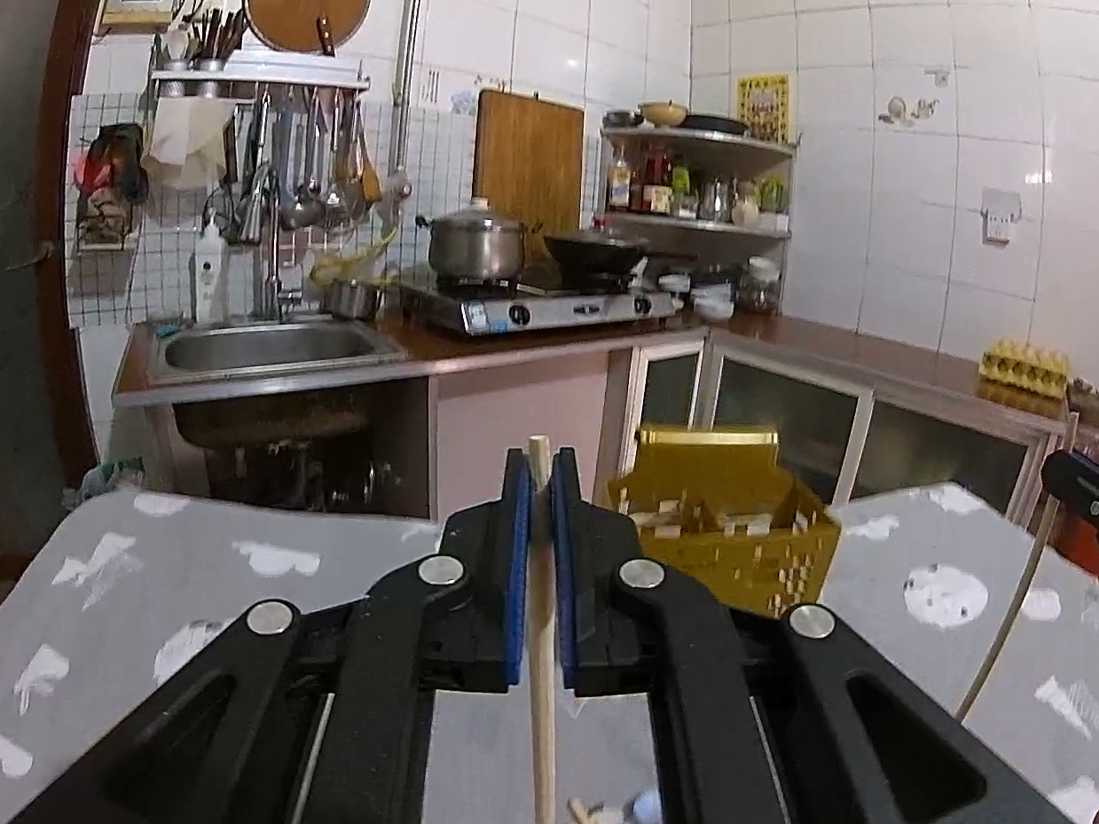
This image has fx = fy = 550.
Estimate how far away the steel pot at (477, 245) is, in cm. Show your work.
Real span ≈ 23.2 cm
Edges: (430, 240), (523, 240)
Span in the image = 523 - 430 = 93 px
Distance from the camera = focal length * real span / span in the image = 550 * 23.2 / 93 = 137.2 cm
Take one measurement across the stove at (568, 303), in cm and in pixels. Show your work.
Real span ≈ 78.3 cm
Edges: (401, 302), (675, 304)
Span in the image = sqrt((675 - 401)^2 + (304 - 302)^2) = 274 px
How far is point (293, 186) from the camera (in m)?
1.297
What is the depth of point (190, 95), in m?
1.042
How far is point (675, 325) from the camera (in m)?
1.601
